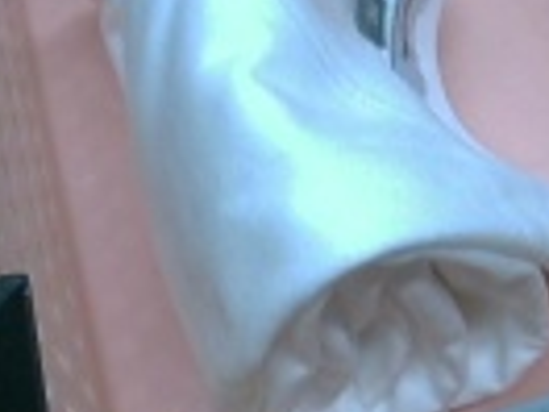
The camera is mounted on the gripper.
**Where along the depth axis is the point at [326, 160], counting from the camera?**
162 mm.

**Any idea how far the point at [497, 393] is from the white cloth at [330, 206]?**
Looks like 92 mm.

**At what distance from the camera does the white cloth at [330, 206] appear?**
The camera is 157 mm from the white cloth at [330, 206].

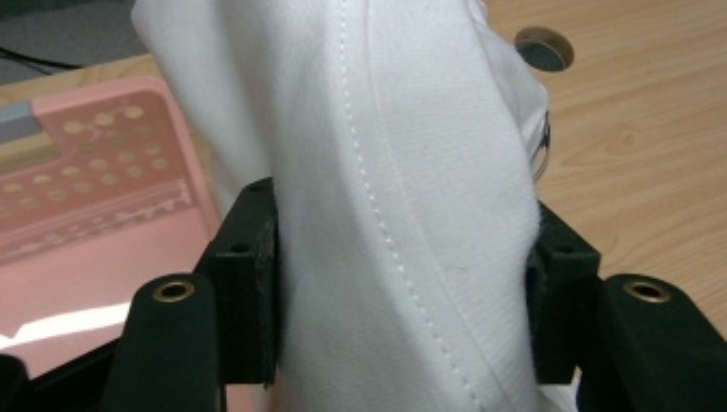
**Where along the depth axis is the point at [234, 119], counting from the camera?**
103 mm.

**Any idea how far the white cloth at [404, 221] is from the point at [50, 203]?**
Looks like 269 mm.

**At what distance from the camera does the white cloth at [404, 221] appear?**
The camera is 73 mm from the white cloth at [404, 221].

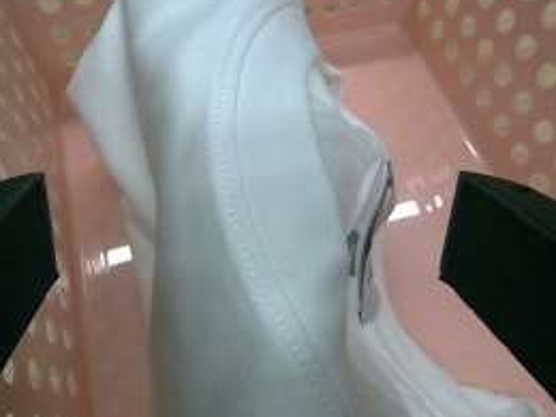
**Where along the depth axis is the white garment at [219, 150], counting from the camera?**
105 mm.

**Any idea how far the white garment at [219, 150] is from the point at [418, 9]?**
Looks like 188 mm.

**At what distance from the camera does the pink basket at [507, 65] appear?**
The camera is 203 mm from the pink basket at [507, 65].

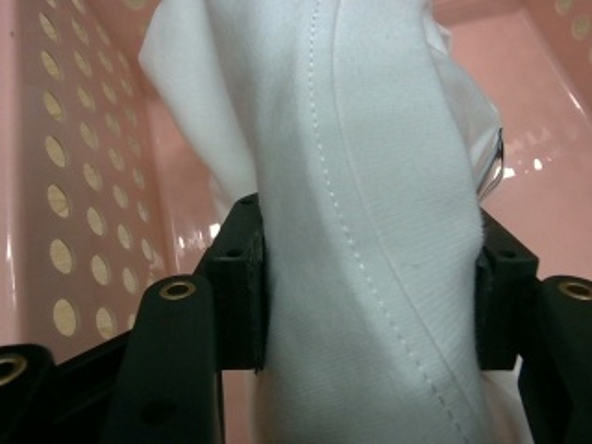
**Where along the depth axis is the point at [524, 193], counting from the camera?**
161 mm.

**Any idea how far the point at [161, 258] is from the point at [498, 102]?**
Looks like 161 mm.

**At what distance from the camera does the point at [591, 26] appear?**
The camera is 156 mm from the point at [591, 26].

